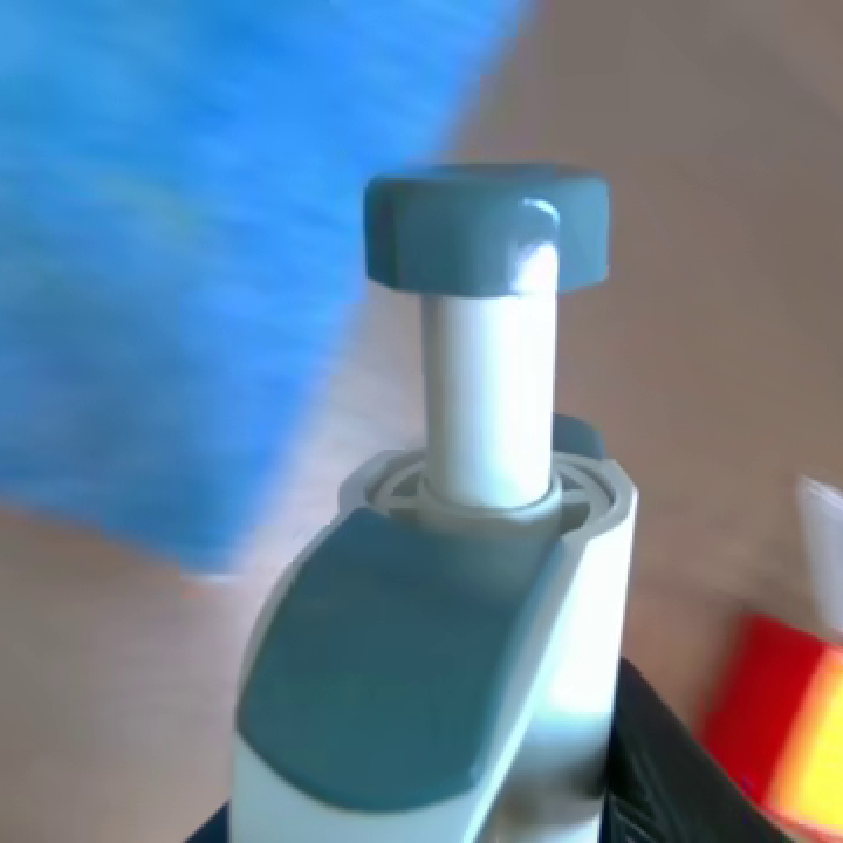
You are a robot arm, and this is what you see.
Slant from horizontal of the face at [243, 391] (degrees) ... 1 degree
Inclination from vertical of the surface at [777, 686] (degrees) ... 2 degrees
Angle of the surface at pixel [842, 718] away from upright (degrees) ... 89 degrees
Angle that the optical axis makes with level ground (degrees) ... 69 degrees
